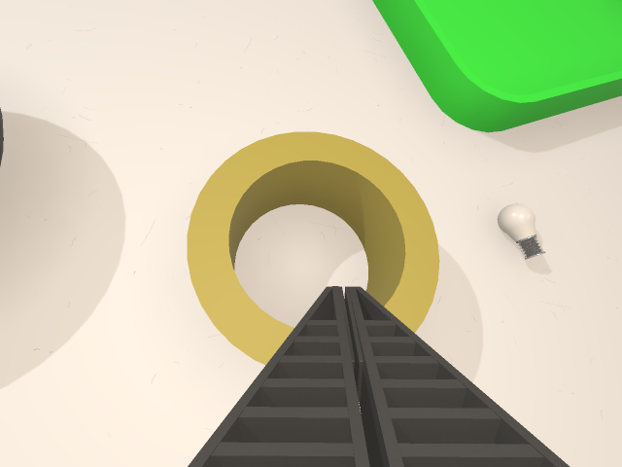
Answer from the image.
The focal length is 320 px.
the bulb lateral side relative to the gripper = right
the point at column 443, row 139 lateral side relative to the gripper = right
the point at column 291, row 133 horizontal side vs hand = left
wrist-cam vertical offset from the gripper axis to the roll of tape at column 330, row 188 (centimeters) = 1.7 up
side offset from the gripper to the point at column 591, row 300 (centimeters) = 17.0 to the right
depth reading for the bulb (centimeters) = 19.5
